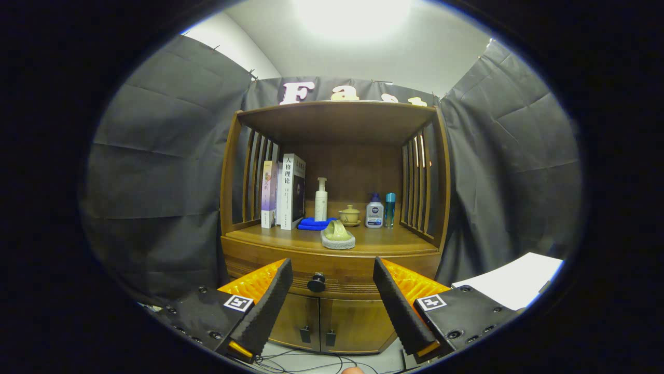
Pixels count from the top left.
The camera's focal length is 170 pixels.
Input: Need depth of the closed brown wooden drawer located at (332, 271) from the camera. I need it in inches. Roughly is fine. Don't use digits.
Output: thirteen inches
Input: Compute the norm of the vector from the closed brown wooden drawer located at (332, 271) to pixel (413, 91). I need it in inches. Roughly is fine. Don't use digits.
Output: eighty-five inches
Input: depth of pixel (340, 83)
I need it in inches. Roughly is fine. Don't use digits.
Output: fifty-six inches
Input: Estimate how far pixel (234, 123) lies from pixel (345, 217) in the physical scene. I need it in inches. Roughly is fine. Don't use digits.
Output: twenty inches
